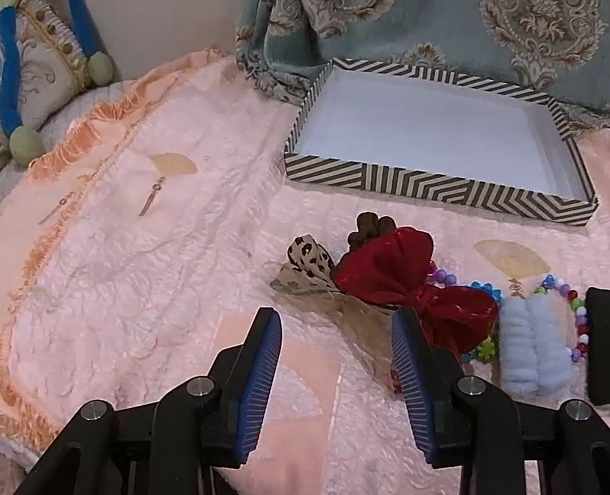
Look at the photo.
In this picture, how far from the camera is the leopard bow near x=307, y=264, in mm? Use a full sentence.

The z-distance from the camera to the leopard bow near x=307, y=264 is 271 mm.

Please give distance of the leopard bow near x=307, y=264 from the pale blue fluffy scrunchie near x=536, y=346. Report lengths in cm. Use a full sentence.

The leopard bow near x=307, y=264 and the pale blue fluffy scrunchie near x=536, y=346 are 17.3 cm apart.

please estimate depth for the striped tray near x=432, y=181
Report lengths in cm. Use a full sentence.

The distance between the lens and the striped tray near x=432, y=181 is 31.8 cm.

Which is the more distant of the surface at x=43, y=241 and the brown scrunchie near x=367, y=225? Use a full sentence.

Of the two, the surface at x=43, y=241 and the brown scrunchie near x=367, y=225, the farther is the surface at x=43, y=241.

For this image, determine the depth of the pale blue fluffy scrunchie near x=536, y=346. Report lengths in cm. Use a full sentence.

The distance between the lens and the pale blue fluffy scrunchie near x=536, y=346 is 19.5 cm.

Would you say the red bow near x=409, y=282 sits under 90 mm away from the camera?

no

